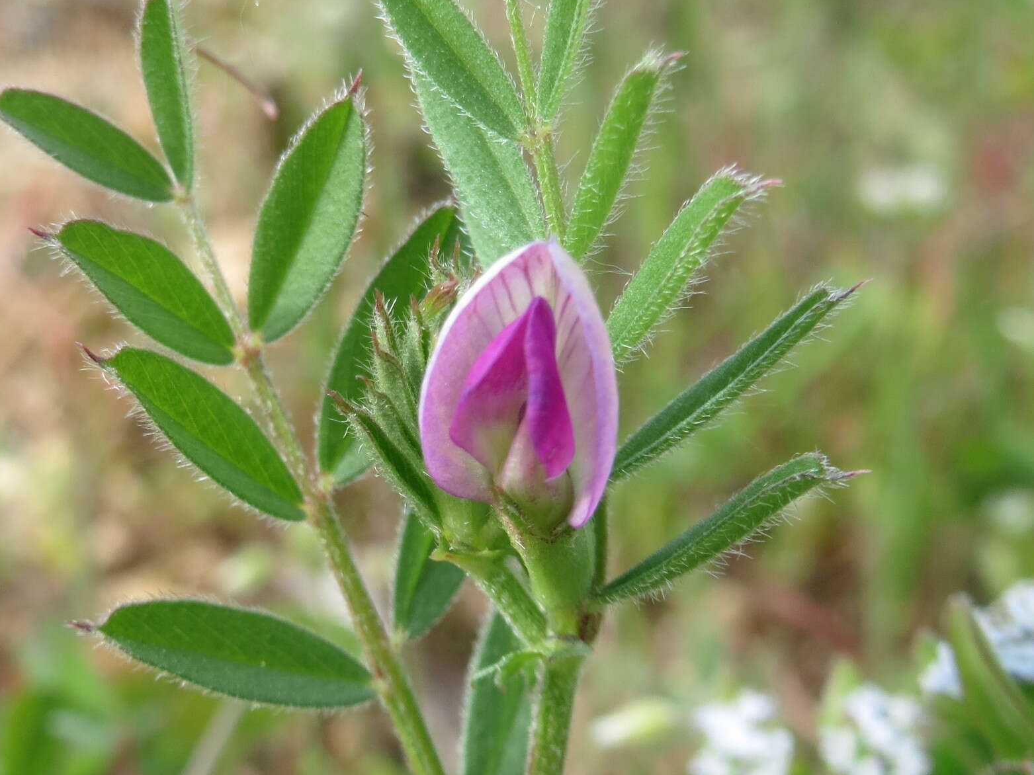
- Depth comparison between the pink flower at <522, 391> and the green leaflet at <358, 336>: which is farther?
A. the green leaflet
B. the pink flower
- A.
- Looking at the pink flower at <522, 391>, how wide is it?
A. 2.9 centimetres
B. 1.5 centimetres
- B.
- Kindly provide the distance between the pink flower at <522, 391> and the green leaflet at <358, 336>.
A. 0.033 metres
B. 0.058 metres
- A.
